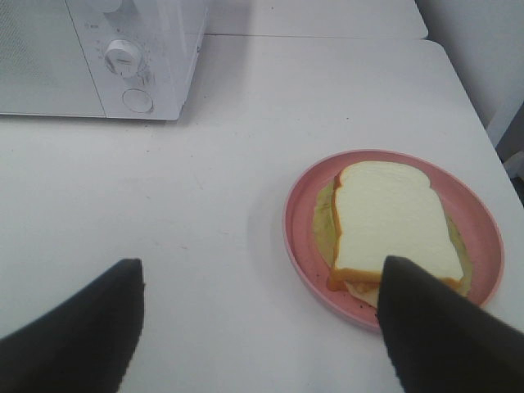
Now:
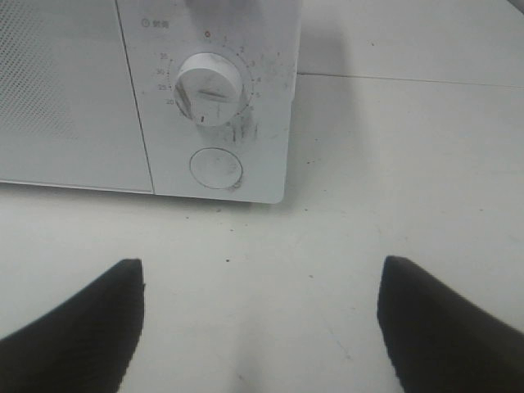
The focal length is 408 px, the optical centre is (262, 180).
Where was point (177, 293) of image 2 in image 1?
[119, 166]
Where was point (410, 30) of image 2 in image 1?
out of view
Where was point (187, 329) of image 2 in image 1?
[124, 181]
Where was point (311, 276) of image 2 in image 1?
[192, 156]
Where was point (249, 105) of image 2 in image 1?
[147, 65]
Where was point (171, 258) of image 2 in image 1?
[117, 151]
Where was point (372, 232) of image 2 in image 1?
[231, 134]
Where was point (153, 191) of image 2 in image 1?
[105, 115]
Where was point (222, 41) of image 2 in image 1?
[126, 33]
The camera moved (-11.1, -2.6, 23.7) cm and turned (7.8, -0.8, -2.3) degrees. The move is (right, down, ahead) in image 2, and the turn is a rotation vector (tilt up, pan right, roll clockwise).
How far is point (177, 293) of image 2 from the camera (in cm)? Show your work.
In image 1: (119, 166)
Lens distortion: small
Without the rotation = (119, 166) rotated by (-7.8, 0.8, 2.3) degrees = (124, 216)
Disparity in y = 216 - 293 = -77 px
Pixels from centre = 216 - 180 = 36 px
Depth = (focal length * move down - pixels from centre * move ahead) / disparity = (408 * (-2.6) - 36 * 23.7) / (-77) = (-1060.8 - 853.2) / (-77) = -1914 / (-77) = 24.9 cm
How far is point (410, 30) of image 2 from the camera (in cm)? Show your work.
In image 1: out of view, so can't triangulate
Estimated depth: about 61.6 cm
